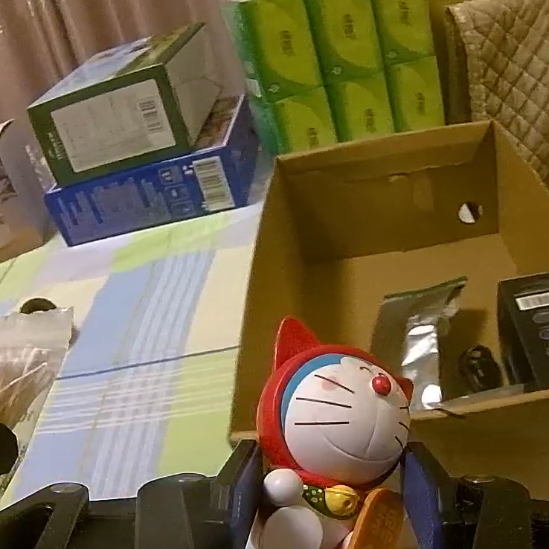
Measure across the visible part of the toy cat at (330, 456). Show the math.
Real span ~ 3.3 cm
Edges: (262, 452), (398, 461)
Span in the image = sqrt((398 - 262)**2 + (461 - 452)**2) = 136 px
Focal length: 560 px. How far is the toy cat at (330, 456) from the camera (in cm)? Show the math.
Depth = focal length * real span / span in the image = 560 * 3.3 / 136 = 13.6 cm
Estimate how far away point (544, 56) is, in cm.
70.8
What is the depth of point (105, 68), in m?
0.66
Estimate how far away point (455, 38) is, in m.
0.70
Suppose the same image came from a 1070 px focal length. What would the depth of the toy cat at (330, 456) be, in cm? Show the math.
Depth = focal length * real span / span in the image = 1070 * 3.3 / 136 = 26.0 cm
